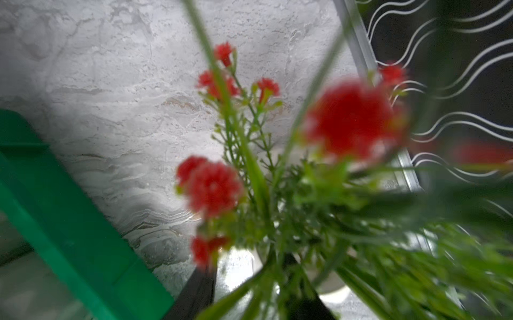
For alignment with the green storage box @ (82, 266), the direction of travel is left.
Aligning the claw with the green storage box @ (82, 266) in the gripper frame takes 11.1cm left and 2.5cm down.
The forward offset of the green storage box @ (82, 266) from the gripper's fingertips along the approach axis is 1.3cm.
